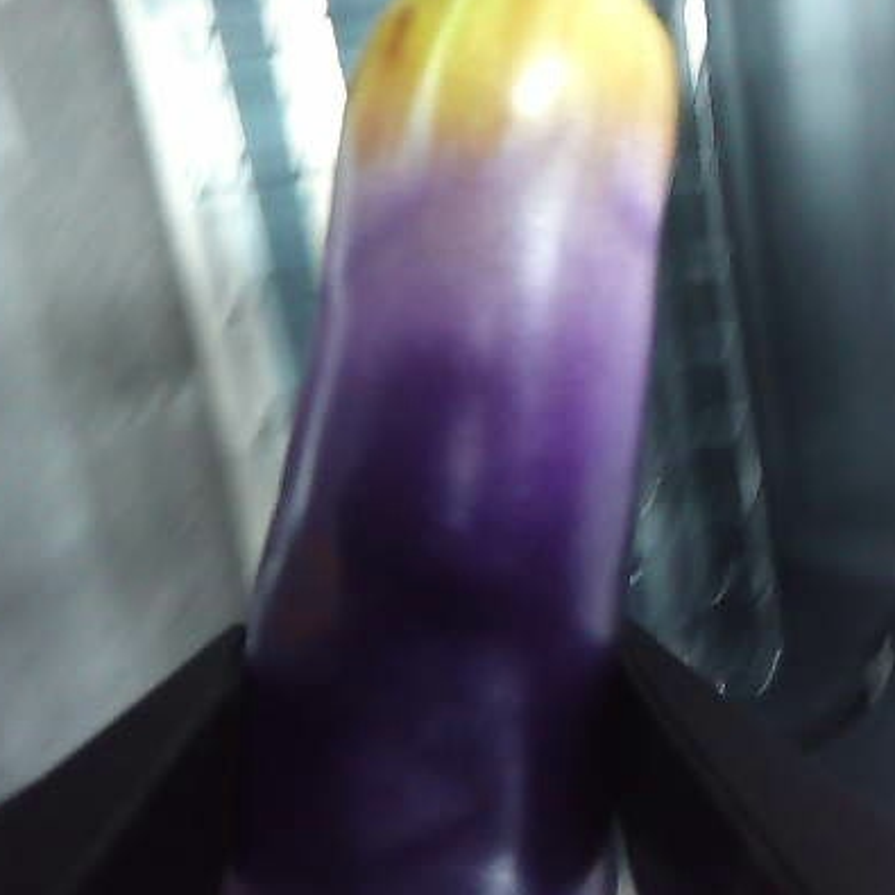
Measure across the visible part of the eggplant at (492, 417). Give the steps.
True size ≈ 3.3 cm
Endpoints: (308, 402), (640, 430)
Size in pixels = √((640 − 308)² + (430 − 402)²) = 333 px
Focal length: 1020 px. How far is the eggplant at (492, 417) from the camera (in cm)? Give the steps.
Distance from the camera = focal length × true size / size in pixels = 1020 × 3.3 / 333 = 10.1 cm
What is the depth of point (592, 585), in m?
0.098
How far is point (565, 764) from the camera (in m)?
0.095
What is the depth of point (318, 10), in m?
0.262
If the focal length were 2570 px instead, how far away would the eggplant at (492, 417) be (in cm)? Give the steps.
Distance from the camera = focal length × true size / size in pixels = 2570 × 3.3 / 333 = 25.5 cm
